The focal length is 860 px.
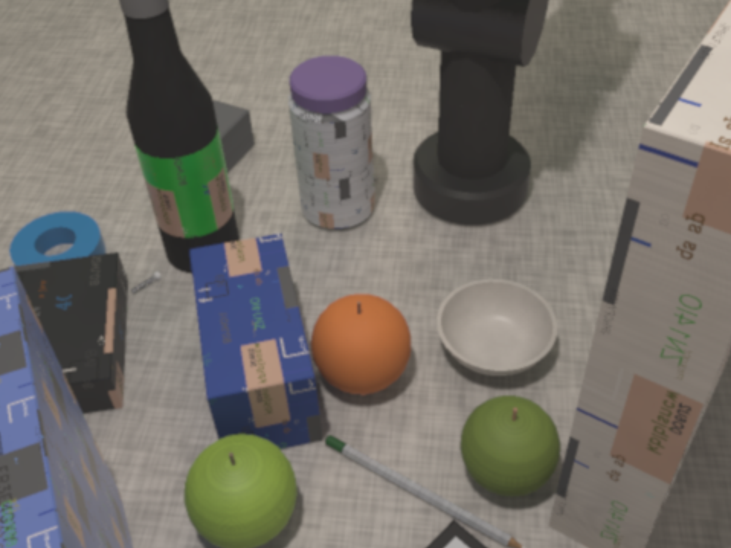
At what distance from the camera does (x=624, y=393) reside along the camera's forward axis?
1.318 ft

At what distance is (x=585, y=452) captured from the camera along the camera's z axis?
0.450 meters

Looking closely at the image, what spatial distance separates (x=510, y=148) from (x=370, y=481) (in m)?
0.312

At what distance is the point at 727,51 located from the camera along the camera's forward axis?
0.334 m

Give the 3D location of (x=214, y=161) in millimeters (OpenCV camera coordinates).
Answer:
(-108, -81, 613)

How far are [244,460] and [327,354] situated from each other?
0.095m

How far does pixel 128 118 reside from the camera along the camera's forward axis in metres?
0.583

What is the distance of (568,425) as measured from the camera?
567 mm

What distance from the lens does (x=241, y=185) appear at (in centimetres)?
74.6

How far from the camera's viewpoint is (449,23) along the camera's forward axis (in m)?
0.585

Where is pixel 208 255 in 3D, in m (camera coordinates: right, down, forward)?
(-0.107, -0.013, 0.588)

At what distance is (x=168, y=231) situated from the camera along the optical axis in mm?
647

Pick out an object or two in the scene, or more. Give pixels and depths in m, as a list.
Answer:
- pencil (423,492): 0.530 m
- jar (333,141): 0.632 m
- bowl (496,327): 0.621 m
